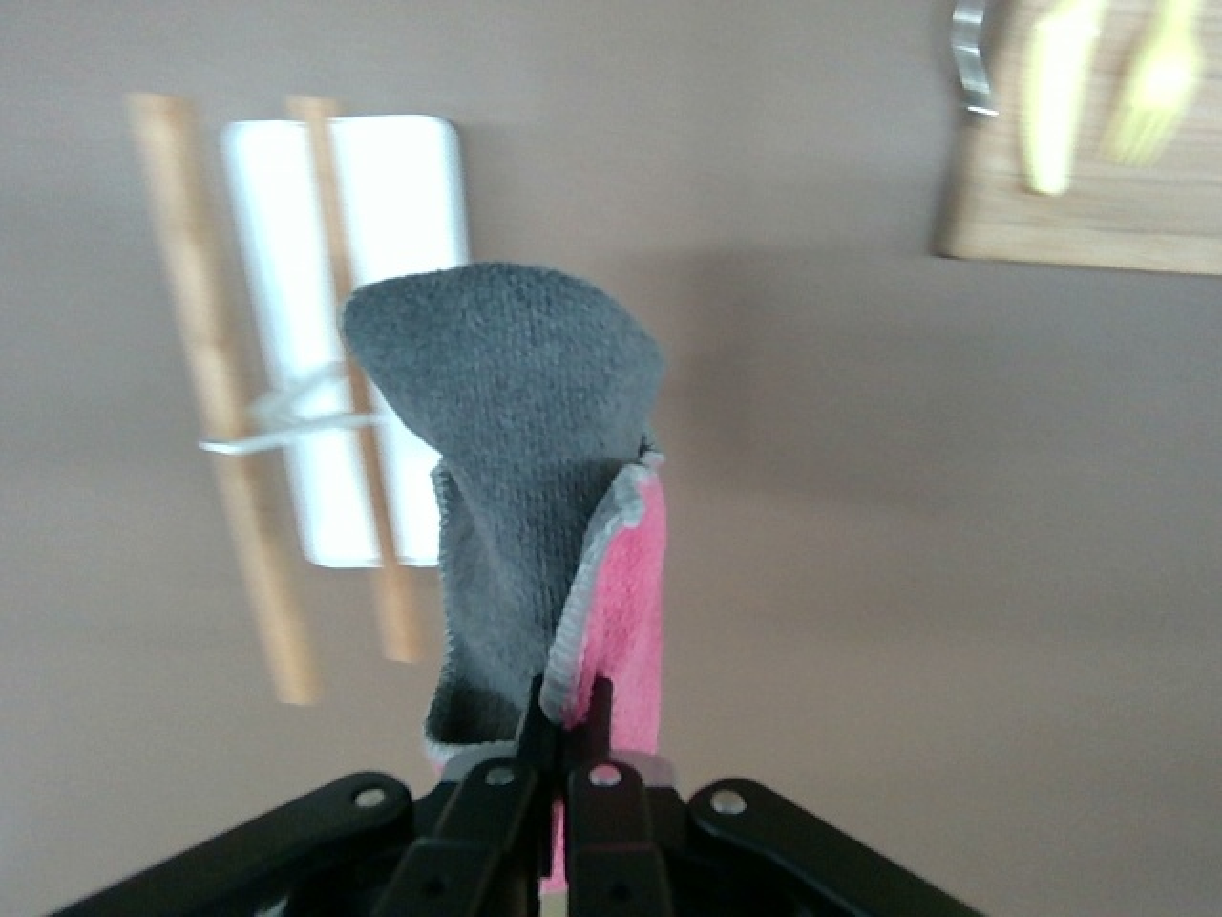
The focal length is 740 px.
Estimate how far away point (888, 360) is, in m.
0.398
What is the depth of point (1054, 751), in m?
0.493
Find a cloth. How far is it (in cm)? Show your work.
Position in the image: (520, 444)
Edges: (486, 264), (578, 721)
Apparent size = √((578 − 486)² + (721 − 264)²) = 466 px
Physical size ≈ 9.2 cm
Depth = focal length × physical size / apparent size = 740 × 9.2 / 466 = 14.6 cm
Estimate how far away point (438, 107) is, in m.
0.354
